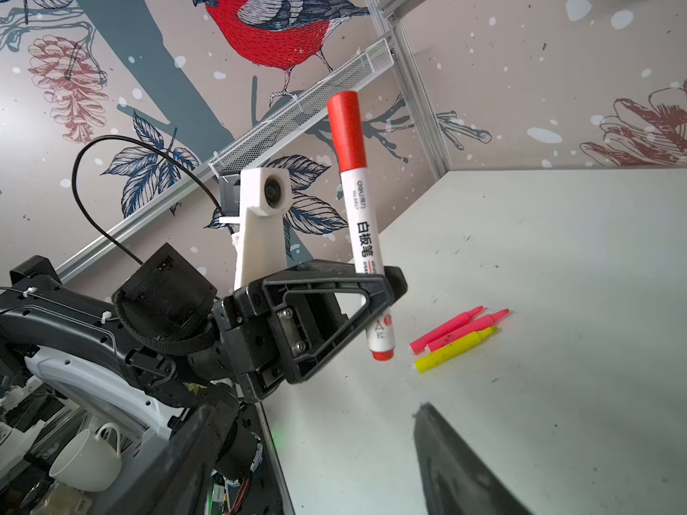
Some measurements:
measured depth of the surface at 194,323	221 mm.
depth order the surface at 354,458 vs the pink pens @ 448,325 - farther	The pink pens @ 448,325.
the surface at 383,40 z-depth	632 mm.
the surface at 487,227 distance from viewpoint	584 mm.
